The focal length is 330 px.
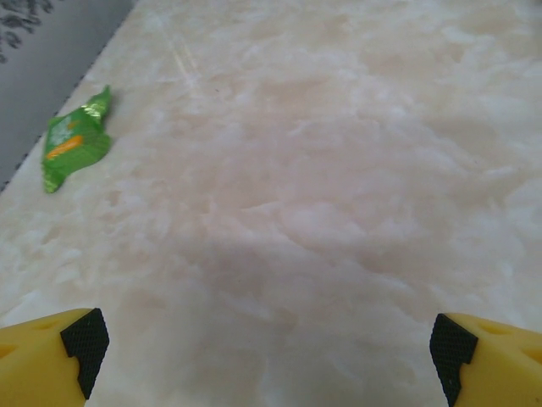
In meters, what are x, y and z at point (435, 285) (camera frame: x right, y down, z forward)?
(0.079, 0.037, 0.154)

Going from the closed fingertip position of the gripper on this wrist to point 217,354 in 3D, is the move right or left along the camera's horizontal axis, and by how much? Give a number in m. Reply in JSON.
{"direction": "left", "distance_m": 0.024}

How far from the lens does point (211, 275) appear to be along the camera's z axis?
18.4cm

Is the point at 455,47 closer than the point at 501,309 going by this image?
No

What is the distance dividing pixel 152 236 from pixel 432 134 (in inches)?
7.15

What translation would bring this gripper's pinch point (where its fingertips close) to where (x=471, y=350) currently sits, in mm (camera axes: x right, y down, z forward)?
(47, -1, -17)

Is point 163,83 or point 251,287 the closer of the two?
point 251,287

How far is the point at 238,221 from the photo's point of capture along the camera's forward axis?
7.78 inches

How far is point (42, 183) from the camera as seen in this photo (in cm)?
25.8

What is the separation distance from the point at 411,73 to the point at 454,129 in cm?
5.7

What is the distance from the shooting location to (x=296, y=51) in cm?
27.1

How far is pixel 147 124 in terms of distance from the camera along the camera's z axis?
10.49 inches

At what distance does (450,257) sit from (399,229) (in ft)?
0.088

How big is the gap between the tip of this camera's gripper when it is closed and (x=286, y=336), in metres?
0.070

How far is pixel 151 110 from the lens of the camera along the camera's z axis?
0.902 feet

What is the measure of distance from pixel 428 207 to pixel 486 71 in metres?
0.112

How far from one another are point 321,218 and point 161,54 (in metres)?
0.240

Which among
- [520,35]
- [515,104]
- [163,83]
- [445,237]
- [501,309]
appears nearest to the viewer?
[501,309]

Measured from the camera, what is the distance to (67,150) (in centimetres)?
24.3

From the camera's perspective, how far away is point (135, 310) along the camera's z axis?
0.183 m

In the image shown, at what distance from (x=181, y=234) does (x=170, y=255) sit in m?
0.014

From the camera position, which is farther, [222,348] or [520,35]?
[520,35]

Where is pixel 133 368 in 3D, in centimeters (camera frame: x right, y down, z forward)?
(-6.6, 8.1, 16.6)

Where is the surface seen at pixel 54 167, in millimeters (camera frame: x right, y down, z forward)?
(-158, -29, 247)

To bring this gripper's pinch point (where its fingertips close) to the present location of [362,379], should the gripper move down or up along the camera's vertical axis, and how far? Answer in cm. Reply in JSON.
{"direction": "down", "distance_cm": 4.0}

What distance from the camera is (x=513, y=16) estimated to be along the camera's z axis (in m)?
0.234

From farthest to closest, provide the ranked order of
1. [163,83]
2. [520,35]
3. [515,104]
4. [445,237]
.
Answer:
1. [163,83]
2. [520,35]
3. [515,104]
4. [445,237]
